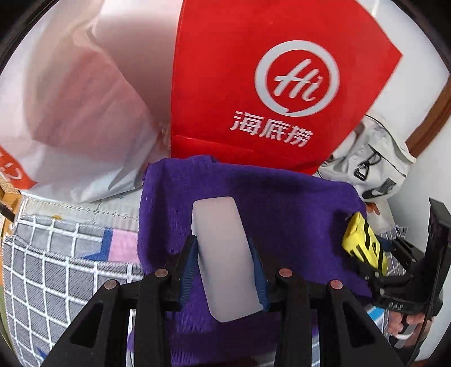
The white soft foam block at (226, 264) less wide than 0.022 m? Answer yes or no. no
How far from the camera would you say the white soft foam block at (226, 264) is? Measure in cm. 9.6 cm
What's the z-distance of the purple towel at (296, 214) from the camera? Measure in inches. 9.2 in
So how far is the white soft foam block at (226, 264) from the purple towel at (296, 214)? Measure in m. 0.174 m
